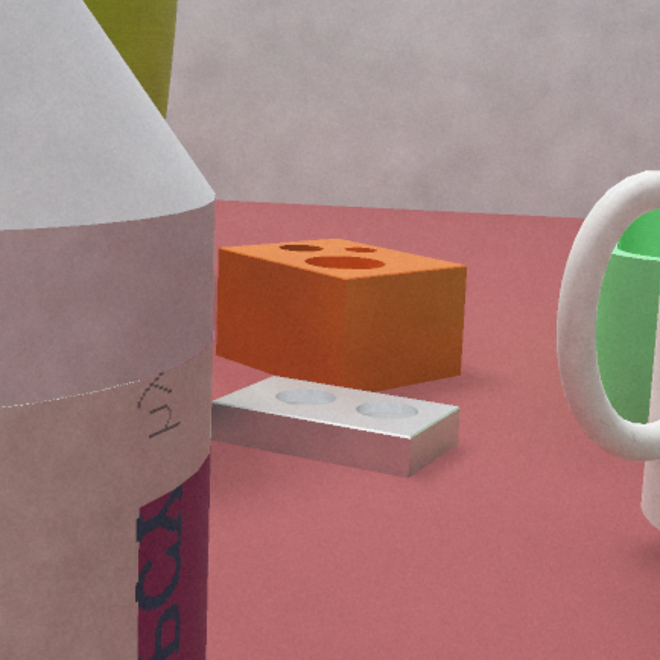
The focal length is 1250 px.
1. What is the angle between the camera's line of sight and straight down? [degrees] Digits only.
78
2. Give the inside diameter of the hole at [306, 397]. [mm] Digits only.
20
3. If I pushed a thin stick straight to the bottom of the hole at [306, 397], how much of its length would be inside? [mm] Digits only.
4
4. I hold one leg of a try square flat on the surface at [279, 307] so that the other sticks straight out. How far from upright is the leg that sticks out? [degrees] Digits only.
90
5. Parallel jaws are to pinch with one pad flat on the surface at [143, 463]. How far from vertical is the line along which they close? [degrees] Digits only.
90
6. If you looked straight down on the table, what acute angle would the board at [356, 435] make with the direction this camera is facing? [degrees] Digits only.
63
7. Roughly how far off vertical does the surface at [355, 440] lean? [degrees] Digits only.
0
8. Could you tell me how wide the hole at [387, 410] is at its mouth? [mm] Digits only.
20
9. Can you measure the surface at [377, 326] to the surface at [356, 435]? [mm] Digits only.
90
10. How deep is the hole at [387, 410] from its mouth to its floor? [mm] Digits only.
3
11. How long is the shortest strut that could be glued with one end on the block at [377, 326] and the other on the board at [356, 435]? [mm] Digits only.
28
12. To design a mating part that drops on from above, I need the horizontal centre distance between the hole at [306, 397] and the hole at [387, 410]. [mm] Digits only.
29
